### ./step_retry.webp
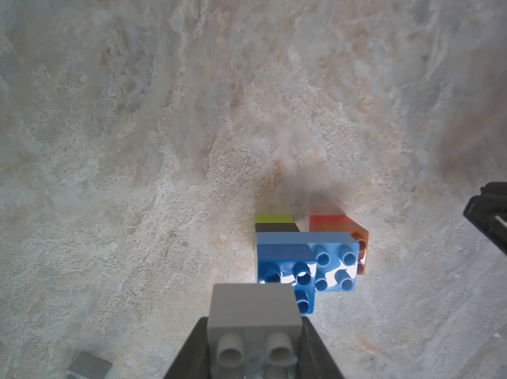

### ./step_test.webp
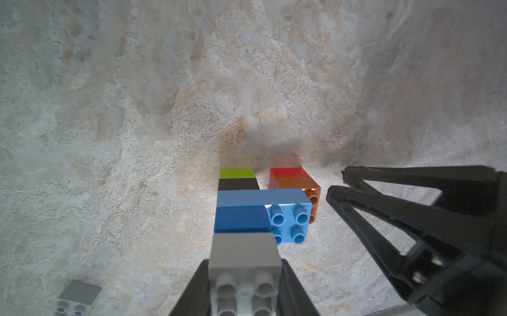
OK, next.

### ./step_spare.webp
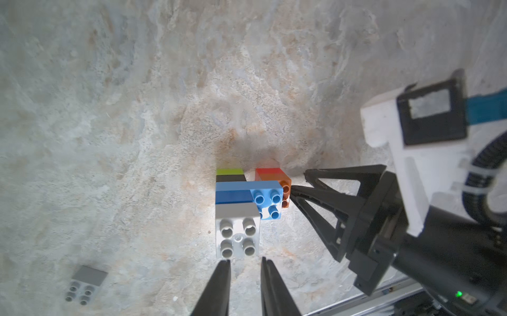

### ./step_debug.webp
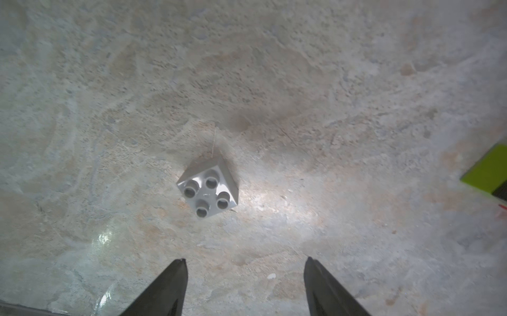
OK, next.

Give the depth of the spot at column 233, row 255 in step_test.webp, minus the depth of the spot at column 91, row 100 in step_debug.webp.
-34 millimetres
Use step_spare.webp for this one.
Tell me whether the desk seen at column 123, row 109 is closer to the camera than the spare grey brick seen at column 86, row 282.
yes
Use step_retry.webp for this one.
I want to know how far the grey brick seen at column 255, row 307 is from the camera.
77 millimetres
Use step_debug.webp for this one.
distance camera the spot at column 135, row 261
164 millimetres
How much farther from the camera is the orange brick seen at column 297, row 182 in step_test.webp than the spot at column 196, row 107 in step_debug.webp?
30 millimetres
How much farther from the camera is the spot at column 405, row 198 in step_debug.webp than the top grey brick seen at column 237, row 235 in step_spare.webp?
22 millimetres
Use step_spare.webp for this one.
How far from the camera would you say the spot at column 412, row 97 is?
98 millimetres
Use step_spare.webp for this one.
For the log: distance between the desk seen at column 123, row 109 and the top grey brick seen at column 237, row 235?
159 millimetres
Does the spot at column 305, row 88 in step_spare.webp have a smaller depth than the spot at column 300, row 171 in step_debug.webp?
no
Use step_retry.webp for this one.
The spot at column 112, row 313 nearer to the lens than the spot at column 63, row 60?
no
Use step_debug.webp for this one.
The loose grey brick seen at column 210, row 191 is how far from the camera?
116 millimetres
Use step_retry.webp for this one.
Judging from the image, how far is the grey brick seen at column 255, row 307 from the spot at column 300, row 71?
157 millimetres
